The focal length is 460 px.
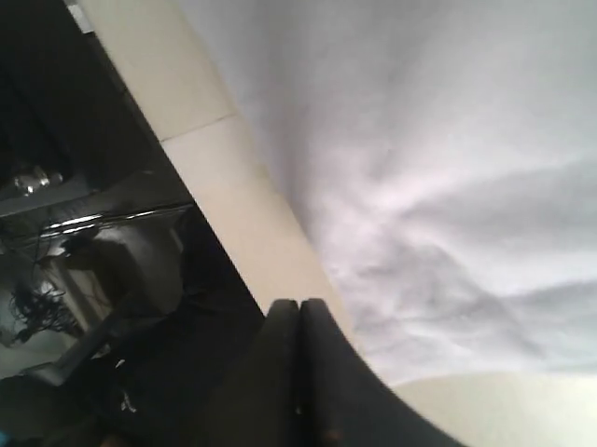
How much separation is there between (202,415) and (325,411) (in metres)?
0.02

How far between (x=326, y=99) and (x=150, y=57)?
0.06 m

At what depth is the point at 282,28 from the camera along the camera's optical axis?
0.12 meters

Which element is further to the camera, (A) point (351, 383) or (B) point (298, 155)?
(B) point (298, 155)

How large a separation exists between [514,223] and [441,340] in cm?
6.2

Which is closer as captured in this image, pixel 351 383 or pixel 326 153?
pixel 351 383

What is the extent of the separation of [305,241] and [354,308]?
0.111 ft

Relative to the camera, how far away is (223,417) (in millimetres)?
67

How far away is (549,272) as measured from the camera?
0.13 m

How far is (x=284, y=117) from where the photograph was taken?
0.444 ft

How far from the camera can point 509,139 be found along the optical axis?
4.45 inches

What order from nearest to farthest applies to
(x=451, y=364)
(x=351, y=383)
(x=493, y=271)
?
(x=351, y=383) → (x=493, y=271) → (x=451, y=364)

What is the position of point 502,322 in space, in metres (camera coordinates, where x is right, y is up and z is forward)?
(0.066, -0.039, 0.149)

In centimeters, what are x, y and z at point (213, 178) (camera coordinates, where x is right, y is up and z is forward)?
(-3.1, 0.8, 16.8)

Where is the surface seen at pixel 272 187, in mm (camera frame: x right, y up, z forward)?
(-8, 5, 158)

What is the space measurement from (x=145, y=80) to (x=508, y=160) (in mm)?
114

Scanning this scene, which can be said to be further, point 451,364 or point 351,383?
point 451,364

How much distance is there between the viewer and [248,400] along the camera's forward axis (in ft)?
0.24

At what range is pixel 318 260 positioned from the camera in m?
0.17

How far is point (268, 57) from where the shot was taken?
0.12m

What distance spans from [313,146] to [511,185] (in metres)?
0.06

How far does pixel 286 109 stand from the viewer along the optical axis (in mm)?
133

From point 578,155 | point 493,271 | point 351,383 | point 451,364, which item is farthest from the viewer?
point 451,364
